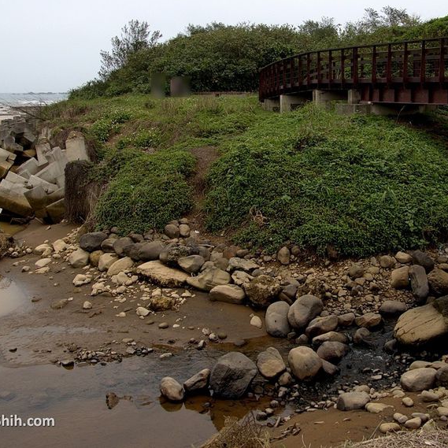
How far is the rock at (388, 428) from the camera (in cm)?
734.0
